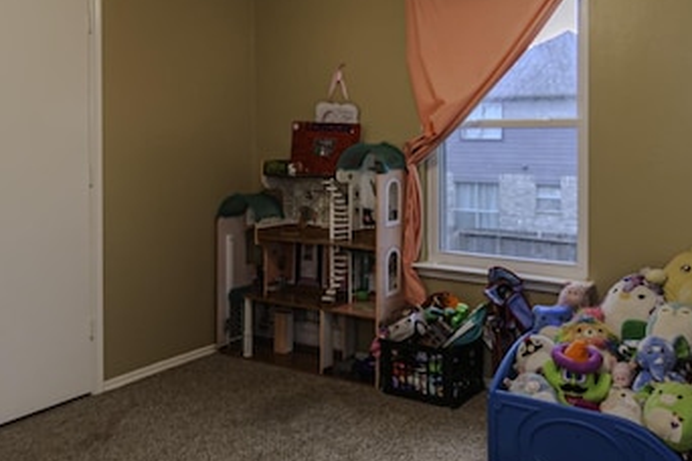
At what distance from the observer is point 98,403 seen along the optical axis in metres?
3.44

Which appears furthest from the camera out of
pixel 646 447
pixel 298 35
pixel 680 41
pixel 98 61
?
pixel 298 35

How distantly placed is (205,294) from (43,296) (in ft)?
3.24

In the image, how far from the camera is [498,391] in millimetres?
2637

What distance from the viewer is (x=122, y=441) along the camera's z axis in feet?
9.94

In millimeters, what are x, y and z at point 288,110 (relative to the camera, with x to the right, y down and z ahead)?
(-337, -724, 4124)

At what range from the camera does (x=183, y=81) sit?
383 cm

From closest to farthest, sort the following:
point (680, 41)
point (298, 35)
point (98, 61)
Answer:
point (680, 41) → point (98, 61) → point (298, 35)

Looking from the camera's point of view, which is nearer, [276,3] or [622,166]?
[622,166]

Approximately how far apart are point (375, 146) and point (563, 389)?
1.58 meters

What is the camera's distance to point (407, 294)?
3.73 m

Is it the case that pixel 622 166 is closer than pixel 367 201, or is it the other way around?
pixel 622 166

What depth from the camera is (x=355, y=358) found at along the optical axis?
3832mm

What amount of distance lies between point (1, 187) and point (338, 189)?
61.2 inches

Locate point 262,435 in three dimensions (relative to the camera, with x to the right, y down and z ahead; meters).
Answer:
(-0.34, 0.84, 3.04)

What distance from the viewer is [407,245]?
3673 millimetres

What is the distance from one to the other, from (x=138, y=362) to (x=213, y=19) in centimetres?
192

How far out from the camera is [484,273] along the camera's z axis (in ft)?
11.4

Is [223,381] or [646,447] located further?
[223,381]

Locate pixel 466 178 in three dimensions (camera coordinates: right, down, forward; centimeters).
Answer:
(64, -27, 359)

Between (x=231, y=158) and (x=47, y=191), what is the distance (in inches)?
45.5

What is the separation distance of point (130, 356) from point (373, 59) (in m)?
2.00

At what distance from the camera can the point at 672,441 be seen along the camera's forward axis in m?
2.24
